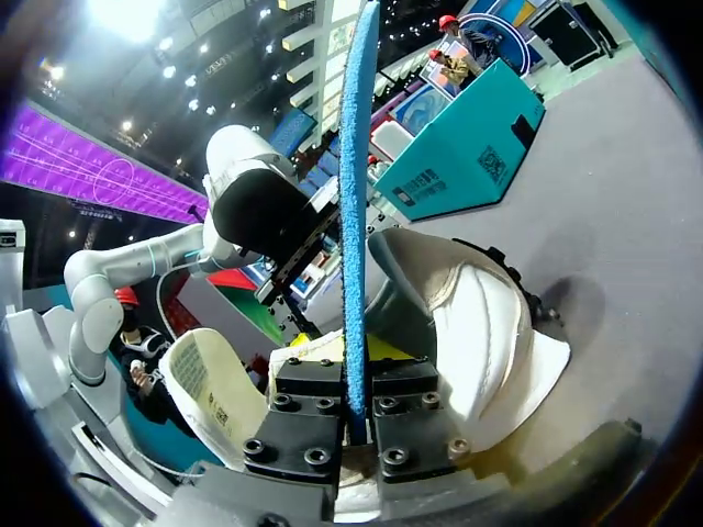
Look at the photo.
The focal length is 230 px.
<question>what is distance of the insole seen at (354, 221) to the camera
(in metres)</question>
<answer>I'd estimate 0.07 m.</answer>
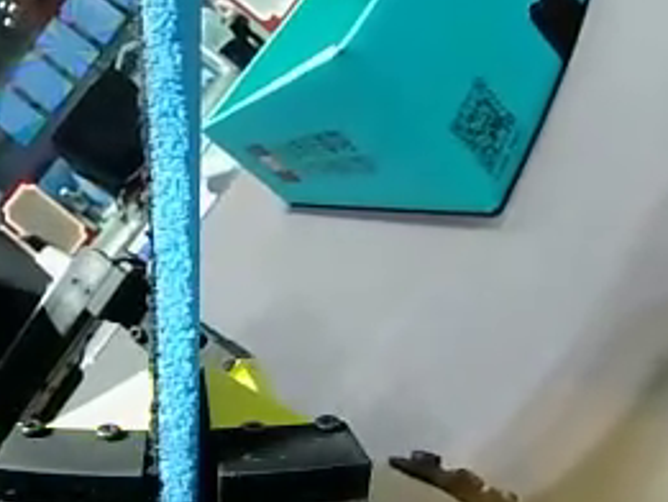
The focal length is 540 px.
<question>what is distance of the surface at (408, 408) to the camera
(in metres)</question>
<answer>I'd estimate 0.28 m.</answer>
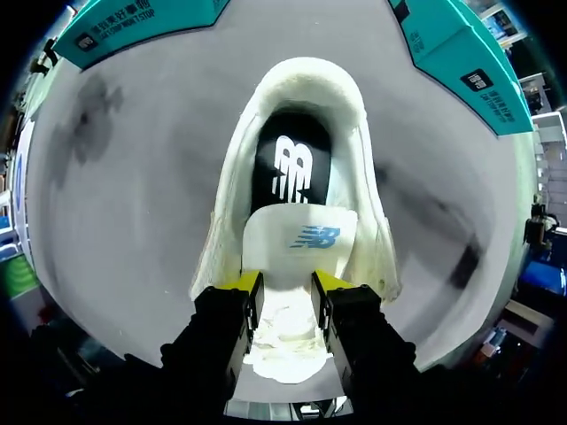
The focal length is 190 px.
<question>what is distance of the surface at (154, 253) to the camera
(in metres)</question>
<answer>I'd estimate 0.17 m.</answer>
